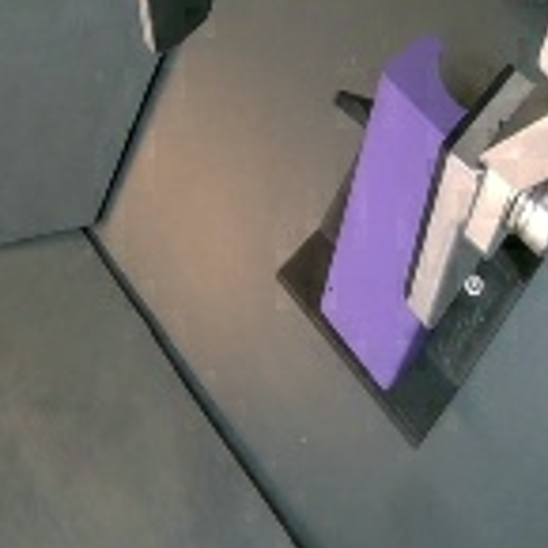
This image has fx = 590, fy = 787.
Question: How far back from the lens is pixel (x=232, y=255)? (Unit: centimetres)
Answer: 45.0 cm

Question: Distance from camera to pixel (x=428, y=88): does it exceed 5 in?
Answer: Yes

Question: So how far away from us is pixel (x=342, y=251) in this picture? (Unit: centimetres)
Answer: 33.2 cm

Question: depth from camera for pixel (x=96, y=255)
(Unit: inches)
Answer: 20.3 in

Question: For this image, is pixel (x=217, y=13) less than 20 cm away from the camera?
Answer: No

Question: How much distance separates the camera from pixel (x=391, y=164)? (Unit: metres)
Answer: 0.272 m

